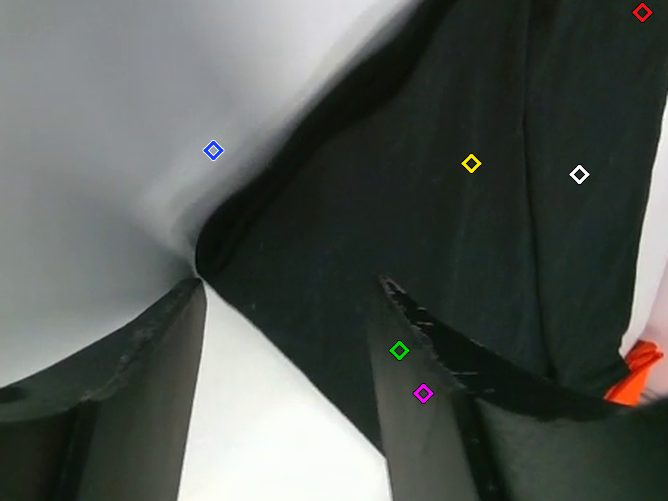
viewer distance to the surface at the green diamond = 109 mm
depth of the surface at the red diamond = 270 mm
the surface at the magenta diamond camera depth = 91 mm
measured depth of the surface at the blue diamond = 134 mm
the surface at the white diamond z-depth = 317 mm
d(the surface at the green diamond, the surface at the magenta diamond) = 19 mm
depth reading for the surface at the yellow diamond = 225 mm
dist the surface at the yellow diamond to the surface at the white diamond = 121 mm
